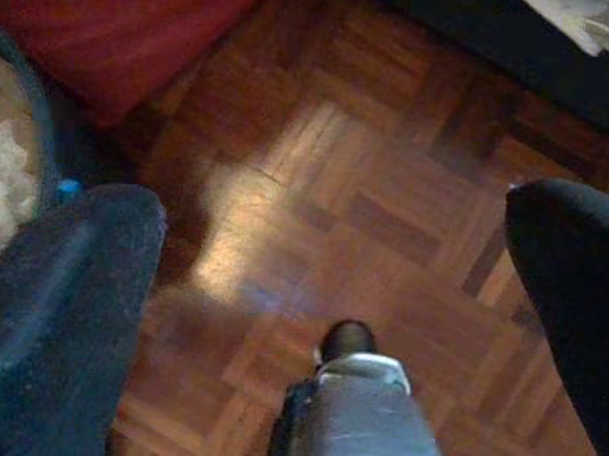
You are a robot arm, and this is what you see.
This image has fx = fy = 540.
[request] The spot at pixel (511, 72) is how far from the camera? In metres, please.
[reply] It's 0.620 metres away.
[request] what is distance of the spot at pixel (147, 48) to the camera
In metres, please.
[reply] Depth: 0.563 metres.
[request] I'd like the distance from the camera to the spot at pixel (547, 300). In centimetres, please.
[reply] Maybe 8.9 centimetres.
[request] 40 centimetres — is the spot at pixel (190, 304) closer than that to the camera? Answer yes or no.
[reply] no
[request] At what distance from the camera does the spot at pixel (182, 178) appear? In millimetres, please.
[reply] Around 648 millimetres.
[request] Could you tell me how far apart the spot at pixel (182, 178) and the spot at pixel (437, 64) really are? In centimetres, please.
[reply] Best guess: 33.2 centimetres.
